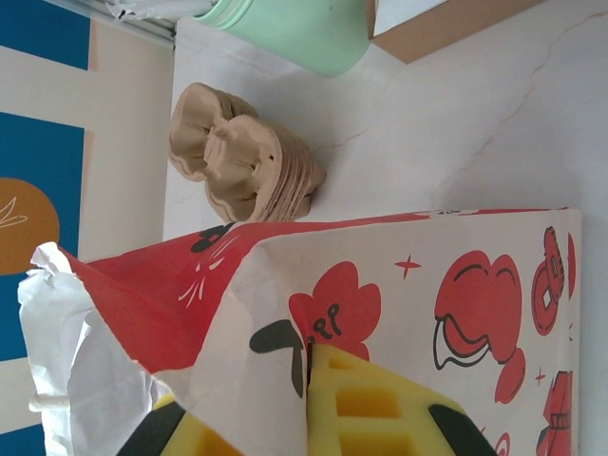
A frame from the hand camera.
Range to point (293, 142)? Around 35.5 centimetres
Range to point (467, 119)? Around 29.7 centimetres
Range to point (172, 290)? Around 9.0 centimetres
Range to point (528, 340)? Around 17.6 centimetres
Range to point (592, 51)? Around 24.0 centimetres
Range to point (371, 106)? Around 36.8 centimetres
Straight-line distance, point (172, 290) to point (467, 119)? Around 28.3 centimetres
